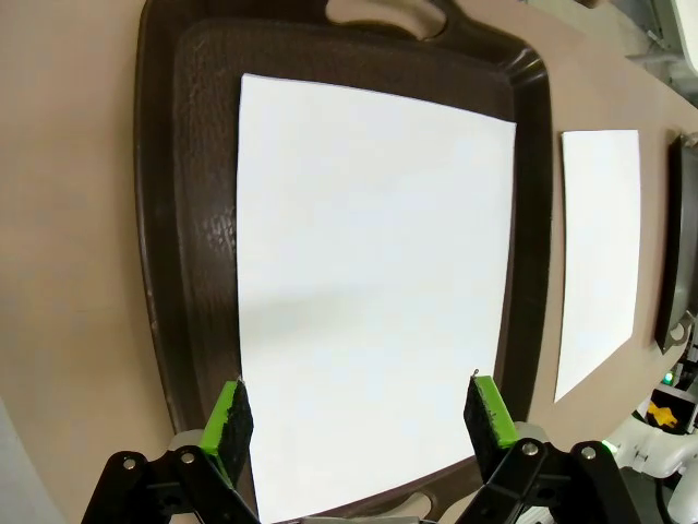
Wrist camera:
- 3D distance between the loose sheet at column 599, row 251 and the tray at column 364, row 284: 314 millimeters
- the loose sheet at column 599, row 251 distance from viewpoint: 394 millimeters
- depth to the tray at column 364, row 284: 249 millimeters
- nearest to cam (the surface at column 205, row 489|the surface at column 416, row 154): the surface at column 205, row 489
